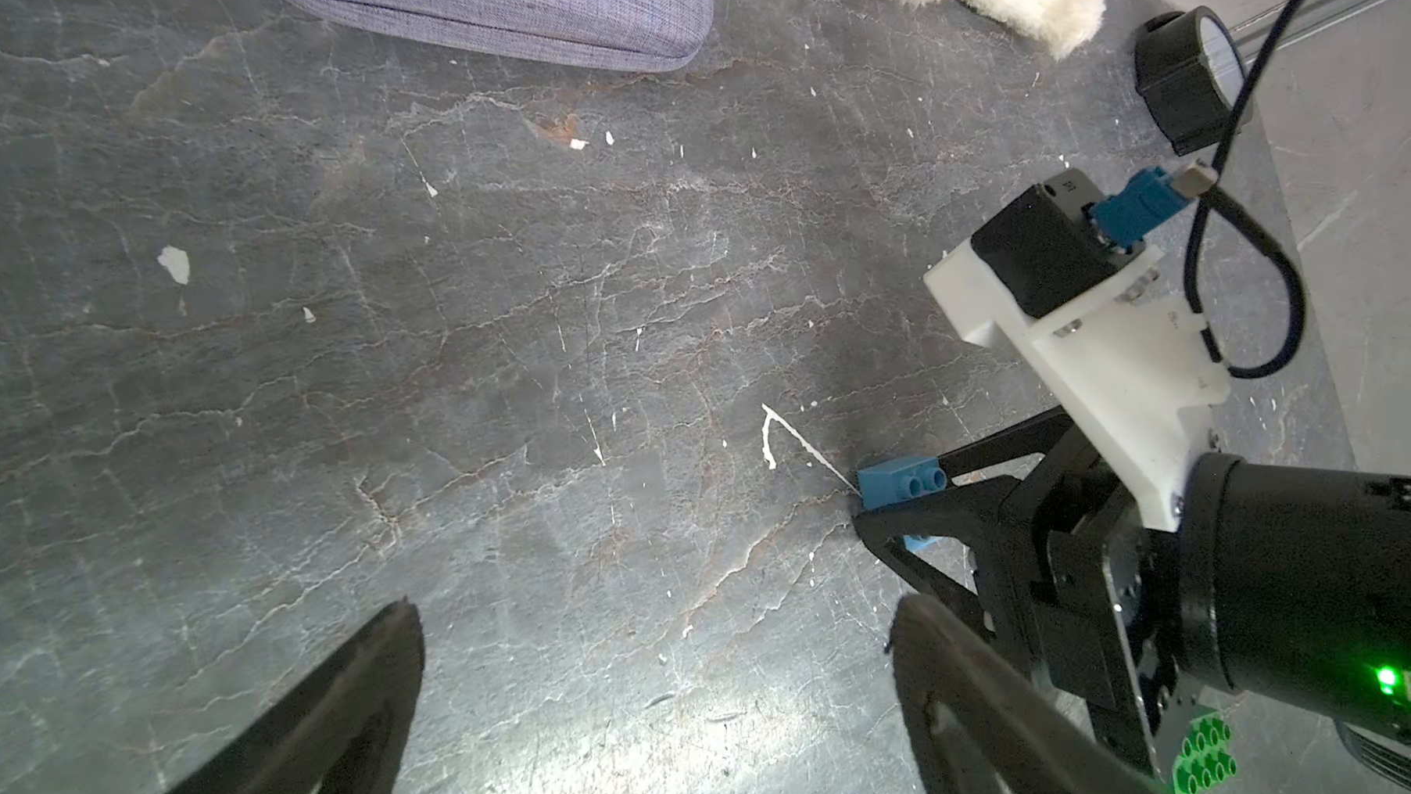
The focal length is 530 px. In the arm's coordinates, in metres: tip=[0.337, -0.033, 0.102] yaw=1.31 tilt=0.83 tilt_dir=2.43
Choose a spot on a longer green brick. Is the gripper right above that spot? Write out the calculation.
Longer green brick: at (1201, 762)
Spot straight below the gripper: (544, 569)
Error right in the image ≈ 0.358 m
Error up in the image ≈ -0.111 m
Image right, in the arm's axes = (cos(yaw), sin(yaw)) = (cos(1.31), sin(1.31)) = (0.258, 0.966)
Image up, in the arm's axes = (-sin(yaw), cos(yaw)) = (-0.966, 0.258)
Move = error right · image right + error up · image up = 0.358 · (0.258, 0.966) + (-0.111) · (-0.966, 0.258) = (0.200, 0.317) m
New position = tip + move = (0.337, -0.033) + (0.200, 0.317) = (0.537, 0.284) m
Length of the move = √(0.200² + 0.317²) = 0.375 m
Lined up (within 0.02 m)? 0.375 ≥ 0.02, so no
